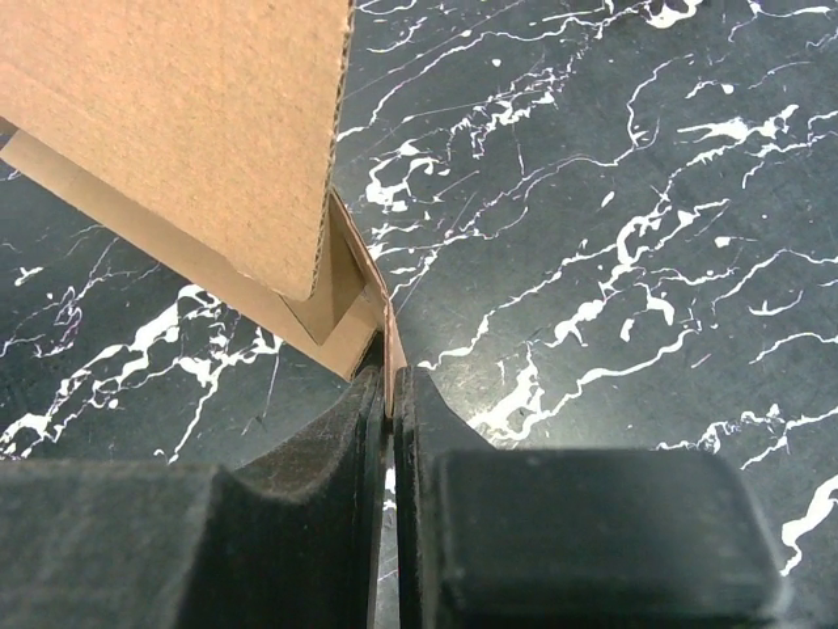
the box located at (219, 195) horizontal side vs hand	Left
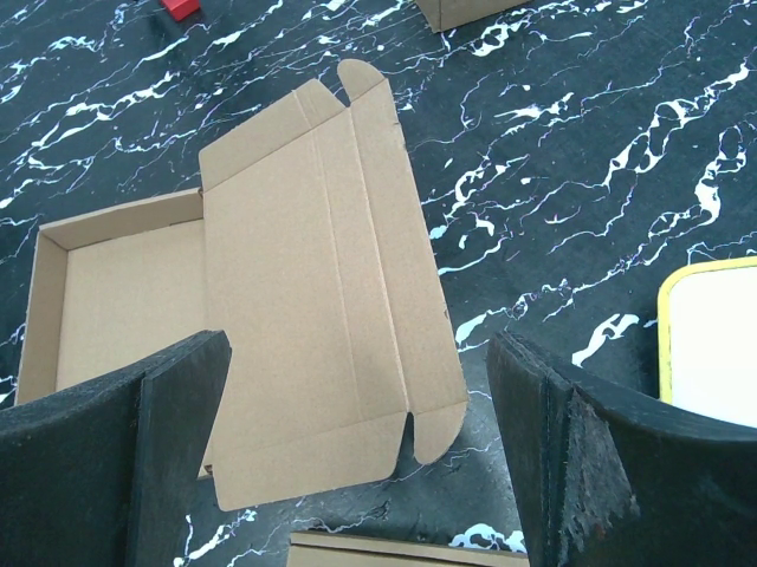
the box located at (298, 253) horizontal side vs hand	Left
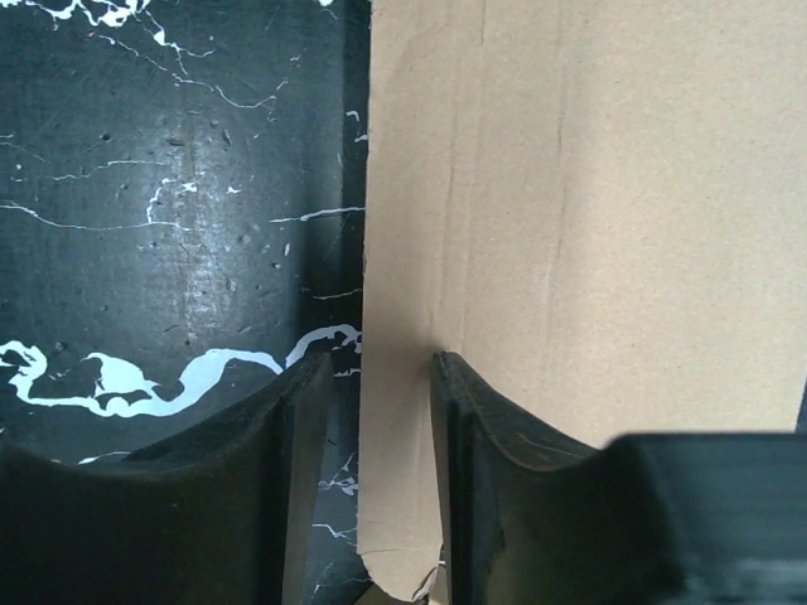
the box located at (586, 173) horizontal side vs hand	Right
